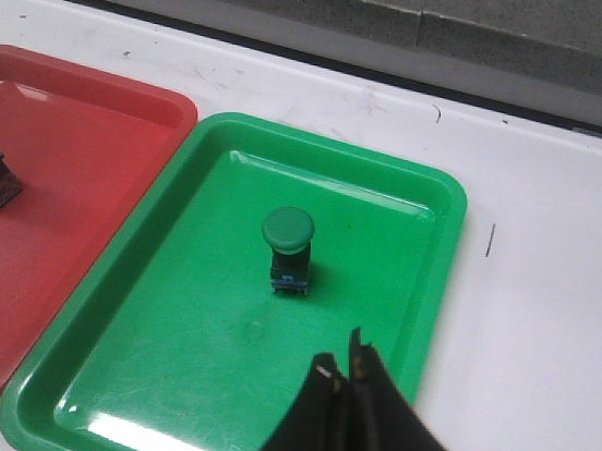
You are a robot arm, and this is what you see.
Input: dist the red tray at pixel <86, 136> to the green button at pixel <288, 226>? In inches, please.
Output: 10.4
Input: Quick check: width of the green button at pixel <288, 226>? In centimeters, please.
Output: 3.7
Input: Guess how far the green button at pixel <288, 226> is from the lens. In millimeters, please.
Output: 384
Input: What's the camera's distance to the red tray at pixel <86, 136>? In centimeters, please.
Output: 52.1
